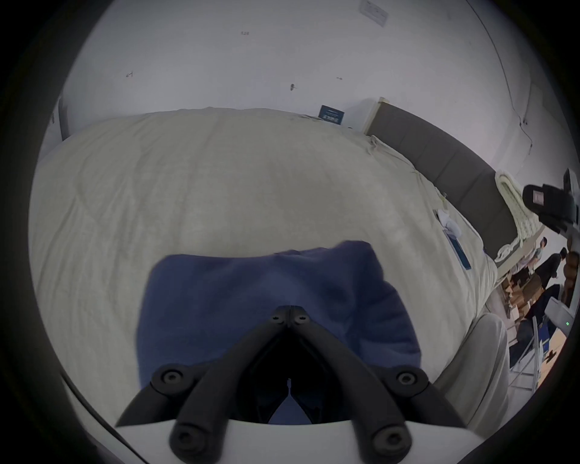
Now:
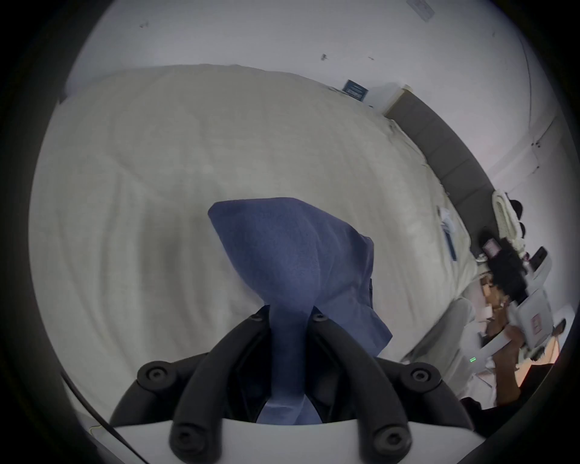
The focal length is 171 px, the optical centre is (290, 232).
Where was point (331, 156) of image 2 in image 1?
[271, 166]
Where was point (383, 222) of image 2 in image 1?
[342, 230]
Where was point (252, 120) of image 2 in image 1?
[191, 146]
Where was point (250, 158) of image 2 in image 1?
[170, 177]
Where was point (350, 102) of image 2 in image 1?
[324, 126]
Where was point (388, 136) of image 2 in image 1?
[366, 148]
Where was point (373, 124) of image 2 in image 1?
[347, 140]
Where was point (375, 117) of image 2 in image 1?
[353, 136]
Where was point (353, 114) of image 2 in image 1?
[321, 133]
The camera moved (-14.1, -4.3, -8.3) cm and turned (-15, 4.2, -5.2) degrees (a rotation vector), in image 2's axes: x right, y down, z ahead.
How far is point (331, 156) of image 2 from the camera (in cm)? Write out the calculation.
In image 1: (271, 166)
Lens distortion: too large to triangulate
Estimated depth ≈ 36.9 cm
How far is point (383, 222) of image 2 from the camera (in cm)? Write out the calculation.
In image 1: (342, 230)
Lens distortion: too large to triangulate
Estimated depth ≈ 34.7 cm
